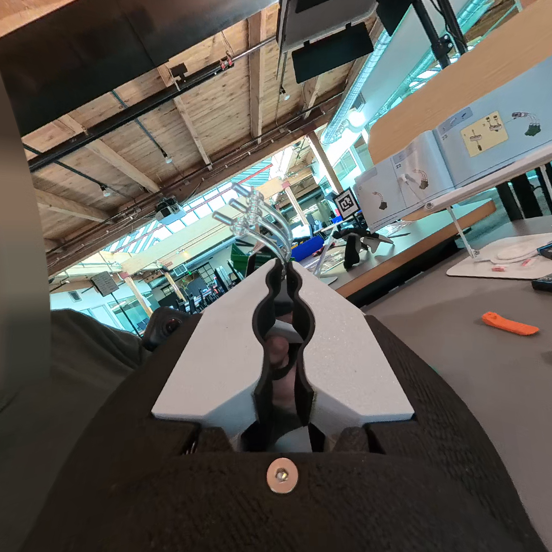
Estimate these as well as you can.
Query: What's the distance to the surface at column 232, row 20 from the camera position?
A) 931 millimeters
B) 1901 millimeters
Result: B
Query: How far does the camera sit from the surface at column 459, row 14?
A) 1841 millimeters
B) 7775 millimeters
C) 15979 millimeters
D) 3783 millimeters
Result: D
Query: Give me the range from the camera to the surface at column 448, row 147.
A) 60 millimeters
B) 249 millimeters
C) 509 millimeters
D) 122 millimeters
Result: C
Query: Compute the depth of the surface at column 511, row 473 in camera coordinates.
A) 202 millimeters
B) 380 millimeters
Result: A
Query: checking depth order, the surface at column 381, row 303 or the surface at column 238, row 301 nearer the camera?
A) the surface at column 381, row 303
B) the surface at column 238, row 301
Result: B
